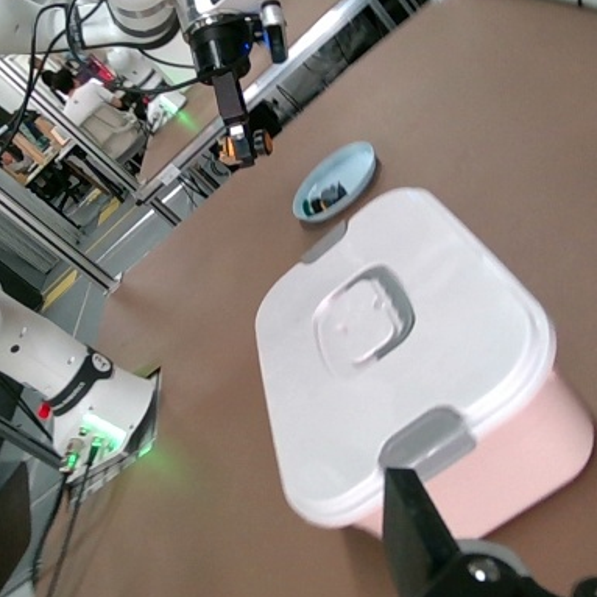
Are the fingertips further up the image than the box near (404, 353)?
no

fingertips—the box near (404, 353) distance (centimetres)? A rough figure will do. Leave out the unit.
33

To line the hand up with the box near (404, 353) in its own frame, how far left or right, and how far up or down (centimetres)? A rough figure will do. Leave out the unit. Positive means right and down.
(13, 5)

